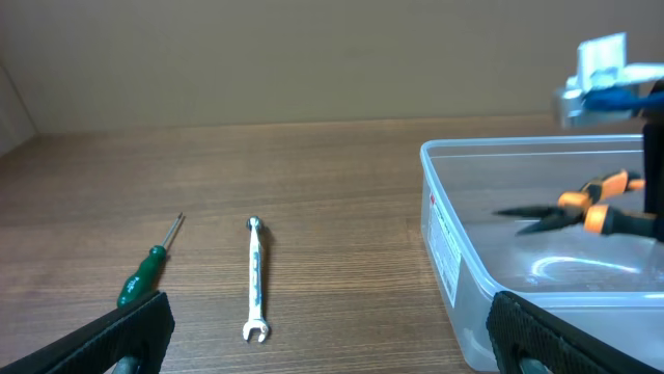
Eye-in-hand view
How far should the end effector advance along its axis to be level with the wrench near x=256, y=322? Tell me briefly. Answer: Close to 4.9 in.
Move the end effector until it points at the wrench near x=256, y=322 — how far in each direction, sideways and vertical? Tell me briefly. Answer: Approximately 2.4 in left and 5.6 in down.
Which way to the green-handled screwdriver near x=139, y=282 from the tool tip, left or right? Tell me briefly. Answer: The green-handled screwdriver near x=139, y=282? left.
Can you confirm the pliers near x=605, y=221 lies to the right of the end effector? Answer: Yes.
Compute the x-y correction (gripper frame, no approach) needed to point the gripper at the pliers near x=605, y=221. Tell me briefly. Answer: The gripper should go 7.7 in right and 2.2 in down.
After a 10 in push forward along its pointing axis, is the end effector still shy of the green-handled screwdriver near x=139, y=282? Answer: No.
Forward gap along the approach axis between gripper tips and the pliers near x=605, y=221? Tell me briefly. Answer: Approx. 5.3 in.
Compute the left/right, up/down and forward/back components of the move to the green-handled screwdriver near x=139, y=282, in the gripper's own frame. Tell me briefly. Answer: Move 6.8 in left, 5.3 in down and 6.3 in forward.
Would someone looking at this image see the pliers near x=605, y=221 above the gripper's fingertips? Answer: Yes.
